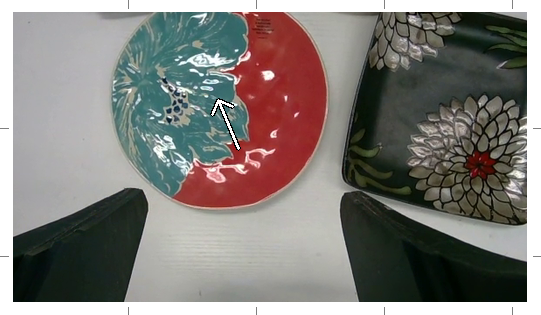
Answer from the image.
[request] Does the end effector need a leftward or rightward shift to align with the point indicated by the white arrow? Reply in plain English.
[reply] Confirmed: left.
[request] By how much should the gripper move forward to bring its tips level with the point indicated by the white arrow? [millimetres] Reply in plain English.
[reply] It's 183mm.
